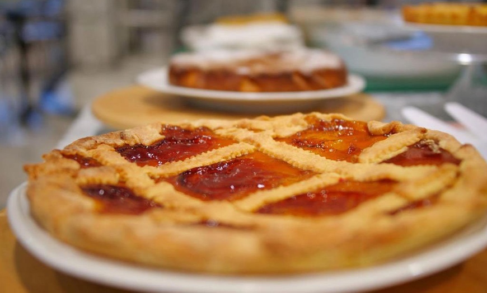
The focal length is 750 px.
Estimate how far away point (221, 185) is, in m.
0.622
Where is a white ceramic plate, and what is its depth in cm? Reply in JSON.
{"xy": [249, 97], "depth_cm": 93.0}
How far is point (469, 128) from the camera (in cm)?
79.3
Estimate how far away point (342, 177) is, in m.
0.623
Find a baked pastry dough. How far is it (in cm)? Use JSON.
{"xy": [259, 70], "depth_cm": 100.2}
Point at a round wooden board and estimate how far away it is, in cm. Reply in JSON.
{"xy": [181, 110], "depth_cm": 97.8}
